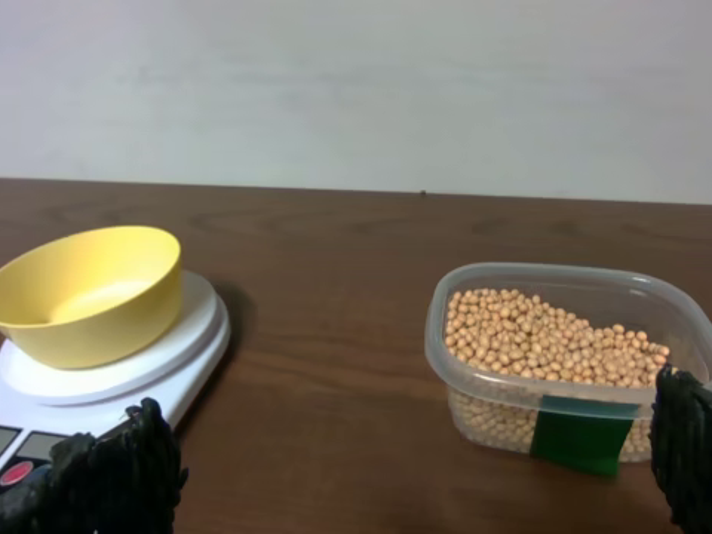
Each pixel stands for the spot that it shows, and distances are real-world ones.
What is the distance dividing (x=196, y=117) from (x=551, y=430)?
56.6cm

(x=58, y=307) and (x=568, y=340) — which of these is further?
(x=58, y=307)

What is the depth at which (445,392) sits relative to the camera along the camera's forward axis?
0.326 m

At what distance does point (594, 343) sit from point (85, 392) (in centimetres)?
31.6

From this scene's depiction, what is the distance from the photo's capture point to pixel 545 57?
50.5 cm

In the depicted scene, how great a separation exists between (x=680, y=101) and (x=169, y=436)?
59.6cm

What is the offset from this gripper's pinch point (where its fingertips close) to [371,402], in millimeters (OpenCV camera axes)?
(3, 57, 230)

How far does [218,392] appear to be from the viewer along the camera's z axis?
344 mm

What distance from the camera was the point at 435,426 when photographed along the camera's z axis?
303mm

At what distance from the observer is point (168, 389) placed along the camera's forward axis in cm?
31.7

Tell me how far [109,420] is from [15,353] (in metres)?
0.091

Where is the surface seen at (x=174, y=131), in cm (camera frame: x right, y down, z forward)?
(-23.6, -17.8, 65.0)

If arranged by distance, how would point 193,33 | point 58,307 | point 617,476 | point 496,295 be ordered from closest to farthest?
point 617,476, point 496,295, point 58,307, point 193,33

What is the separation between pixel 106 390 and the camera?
30.8 cm

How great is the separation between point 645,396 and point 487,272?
128mm

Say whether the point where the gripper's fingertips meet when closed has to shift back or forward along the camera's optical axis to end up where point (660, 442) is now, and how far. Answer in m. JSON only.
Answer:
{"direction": "back", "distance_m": 0.018}

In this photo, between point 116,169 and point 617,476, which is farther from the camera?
point 116,169

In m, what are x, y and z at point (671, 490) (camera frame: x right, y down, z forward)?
(0.051, 0.036, 0.074)

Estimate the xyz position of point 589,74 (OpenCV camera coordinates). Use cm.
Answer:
(25.6, -21.1, 50.3)

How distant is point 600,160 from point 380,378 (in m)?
0.396

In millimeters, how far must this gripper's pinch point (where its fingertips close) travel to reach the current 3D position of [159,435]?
47

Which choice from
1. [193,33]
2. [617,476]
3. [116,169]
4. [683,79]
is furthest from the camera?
[116,169]

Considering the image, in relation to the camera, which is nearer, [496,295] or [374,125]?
[496,295]

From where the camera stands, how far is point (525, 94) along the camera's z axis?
528mm

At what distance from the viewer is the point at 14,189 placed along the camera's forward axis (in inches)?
27.93

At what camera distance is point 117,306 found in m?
0.292

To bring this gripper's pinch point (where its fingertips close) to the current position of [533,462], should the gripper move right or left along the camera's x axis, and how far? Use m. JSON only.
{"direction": "right", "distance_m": 0.097}
